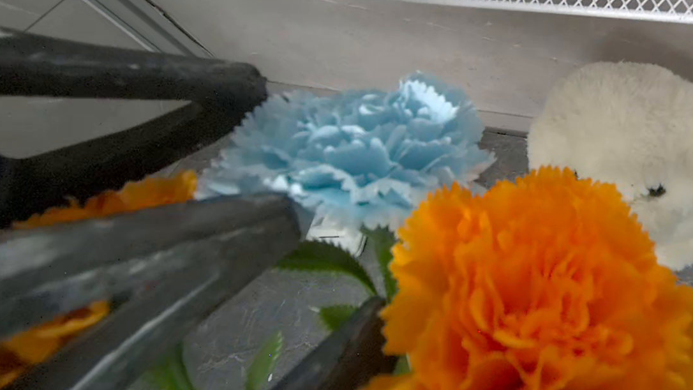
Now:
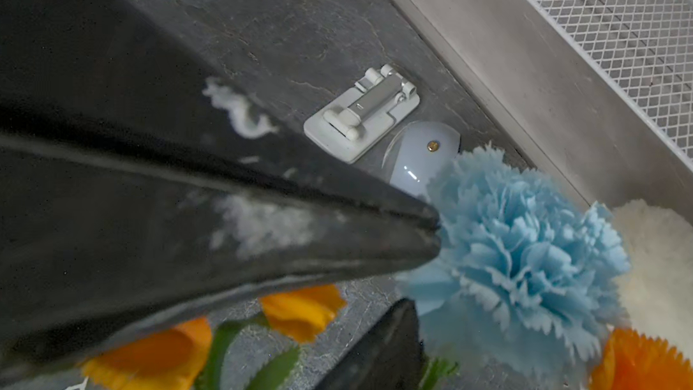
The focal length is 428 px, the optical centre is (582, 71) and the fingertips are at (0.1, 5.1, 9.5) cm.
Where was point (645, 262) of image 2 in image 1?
[580, 120]
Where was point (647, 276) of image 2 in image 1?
[588, 131]
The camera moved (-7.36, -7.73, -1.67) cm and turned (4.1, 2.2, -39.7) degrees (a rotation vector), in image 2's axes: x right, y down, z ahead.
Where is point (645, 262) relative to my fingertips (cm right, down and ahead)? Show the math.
In image 1: (580, 120)
Lens distortion: small, but non-square pixels can throw off triangulation
Estimated depth ~ 27.4 cm
Right of the camera ~ 4.1 cm
Down from the camera ~ 11.4 cm
Offset = (right, down, depth) - fingertips = (4.1, 11.4, 27.4) - (0.1, 5.1, 9.5) = (4.0, 6.3, 17.9) cm
Is that point where the fingertips would close? no
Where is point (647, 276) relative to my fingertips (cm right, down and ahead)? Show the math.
In image 1: (588, 131)
Lens distortion: small, but non-square pixels can throw off triangulation
Estimated depth ~ 27.1 cm
Right of the camera ~ 4.1 cm
Down from the camera ~ 12.1 cm
Offset = (right, down, depth) - fingertips = (4.1, 12.1, 27.1) - (0.1, 5.1, 9.5) = (4.0, 7.0, 17.6) cm
Is that point where the fingertips would close? no
